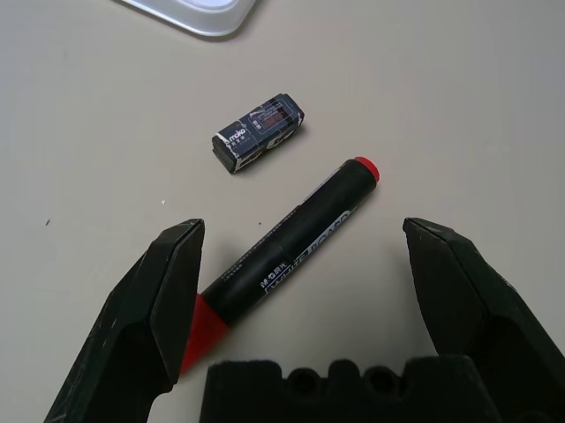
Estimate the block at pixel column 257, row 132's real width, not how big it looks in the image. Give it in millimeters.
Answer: 19 millimeters
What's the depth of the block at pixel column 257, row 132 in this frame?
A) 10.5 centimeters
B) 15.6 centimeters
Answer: B
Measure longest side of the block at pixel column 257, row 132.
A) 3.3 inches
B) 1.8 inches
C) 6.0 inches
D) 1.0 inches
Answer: B
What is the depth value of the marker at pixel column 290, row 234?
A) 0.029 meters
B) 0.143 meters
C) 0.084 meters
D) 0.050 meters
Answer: B
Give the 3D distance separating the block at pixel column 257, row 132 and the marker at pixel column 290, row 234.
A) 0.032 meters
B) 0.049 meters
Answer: B
